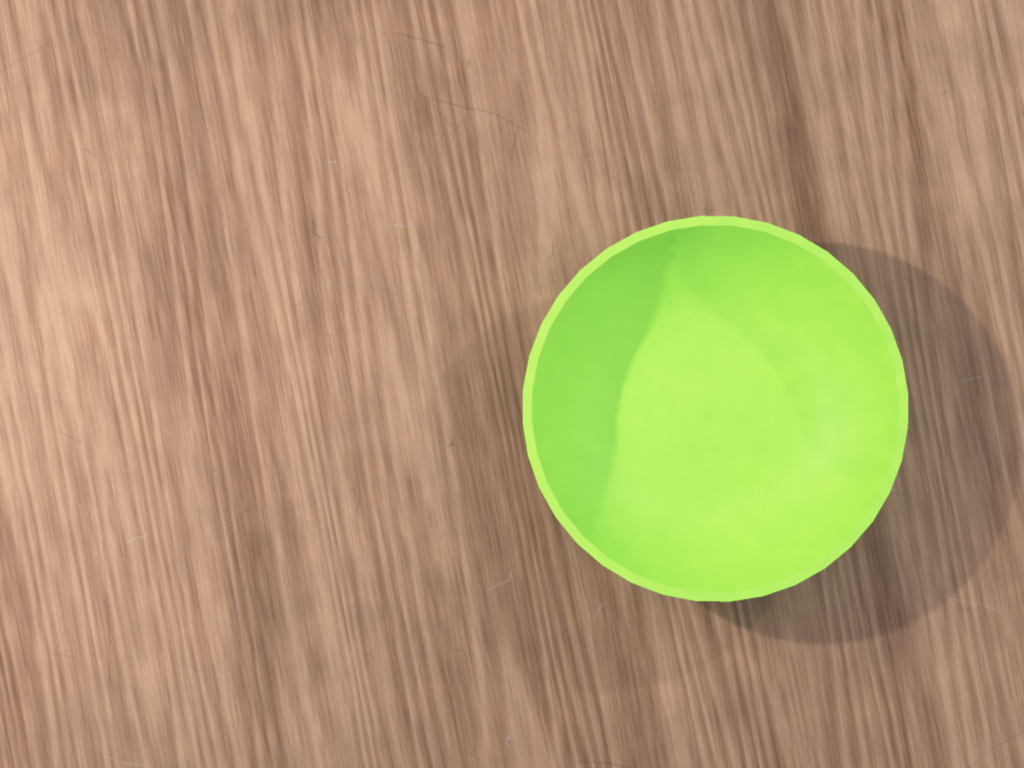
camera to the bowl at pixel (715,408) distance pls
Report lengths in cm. It's 79.3 centimeters away.
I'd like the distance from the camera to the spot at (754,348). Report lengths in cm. The camera is 79.4 centimeters from the spot at (754,348).
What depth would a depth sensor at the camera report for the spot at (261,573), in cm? Looks like 79.5 centimeters.
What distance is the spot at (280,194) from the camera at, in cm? Roughly 79.9 centimeters from the viewpoint.
